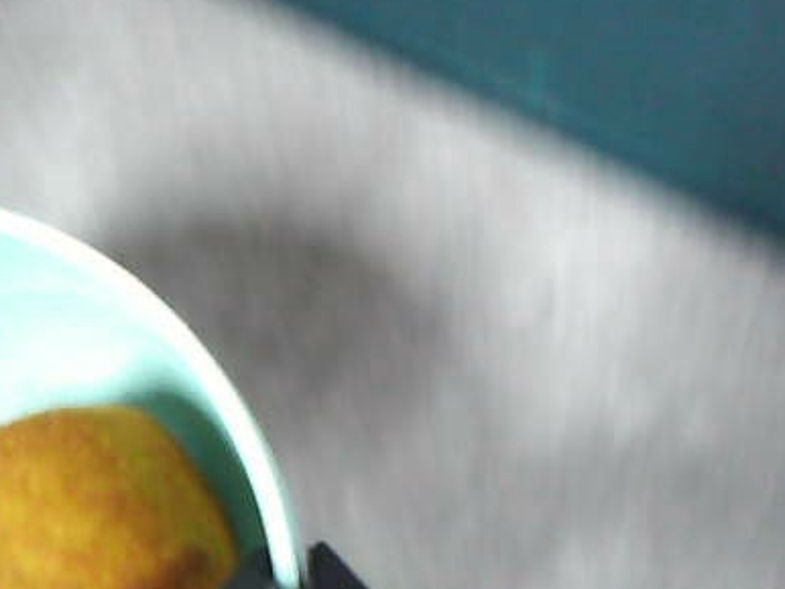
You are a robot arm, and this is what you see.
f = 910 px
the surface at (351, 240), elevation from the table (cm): 0
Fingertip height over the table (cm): 6
